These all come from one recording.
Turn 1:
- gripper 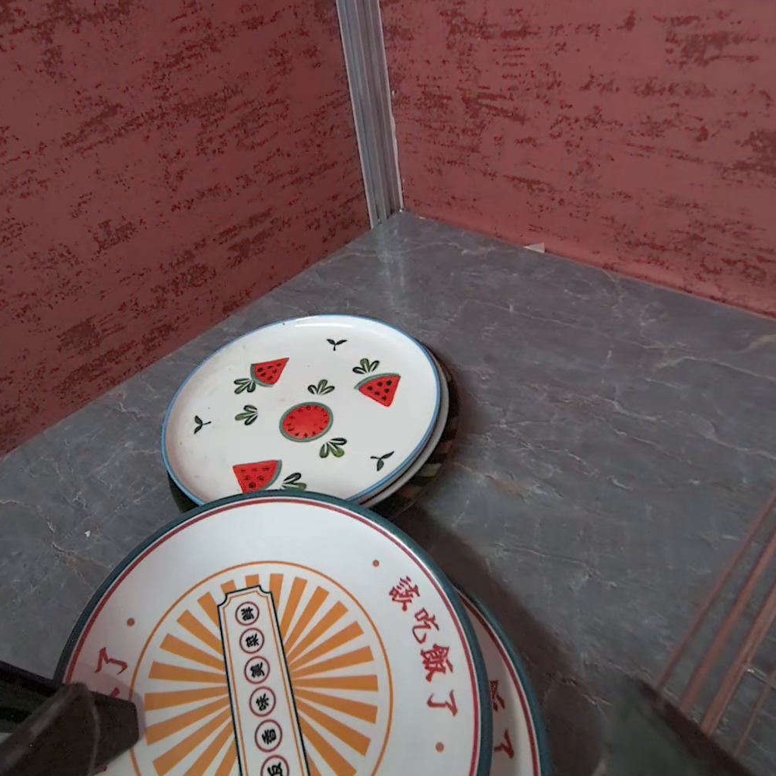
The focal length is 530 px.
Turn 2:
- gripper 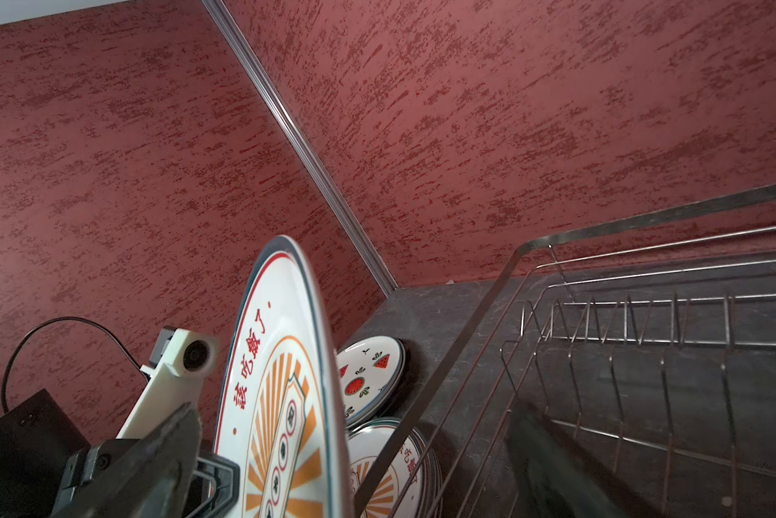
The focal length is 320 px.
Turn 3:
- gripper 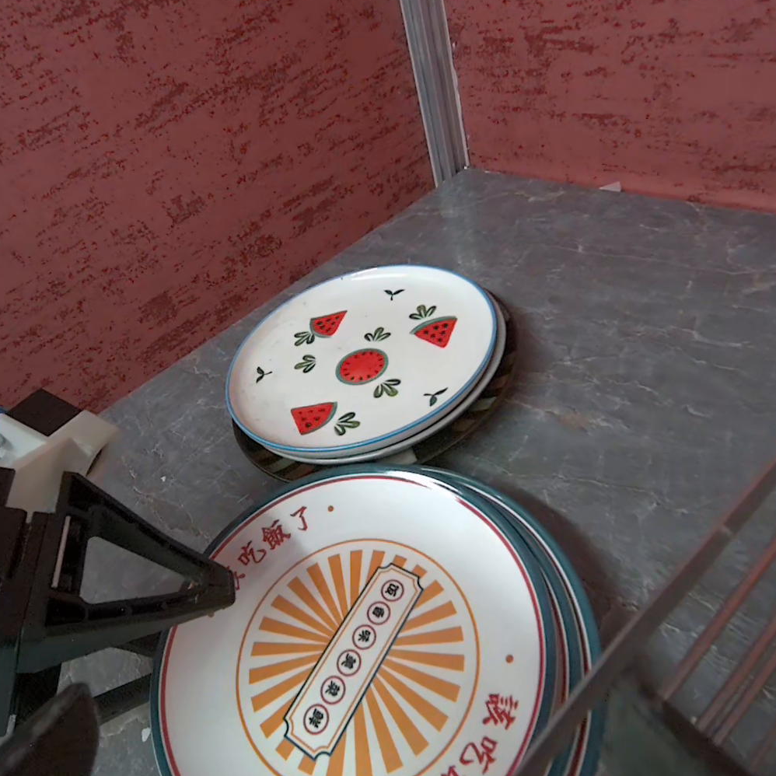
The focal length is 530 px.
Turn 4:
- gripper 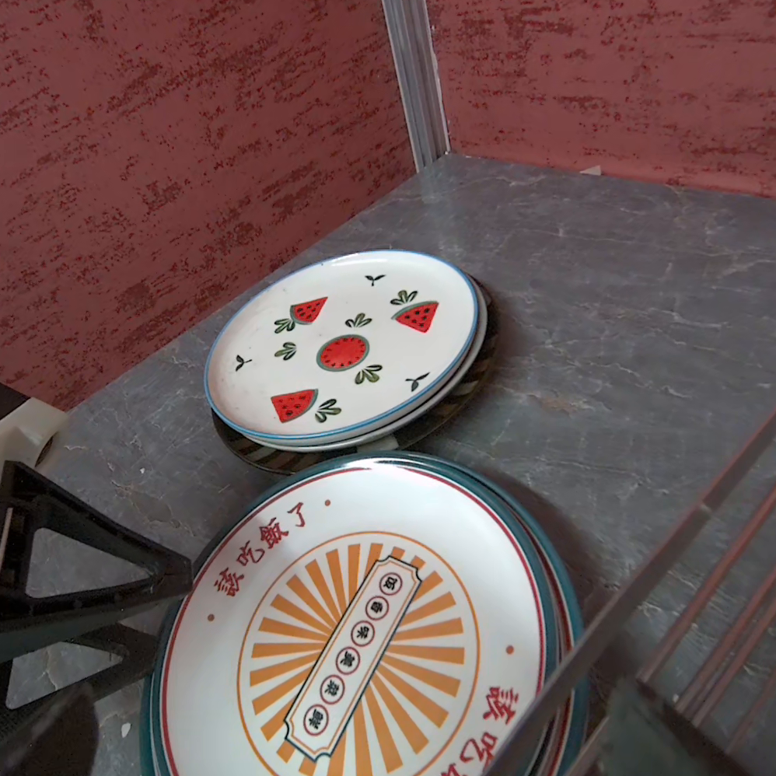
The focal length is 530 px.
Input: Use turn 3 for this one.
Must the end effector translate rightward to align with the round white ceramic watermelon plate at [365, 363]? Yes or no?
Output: Yes
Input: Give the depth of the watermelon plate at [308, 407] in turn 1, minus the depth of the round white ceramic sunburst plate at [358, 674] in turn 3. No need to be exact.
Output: 163 mm
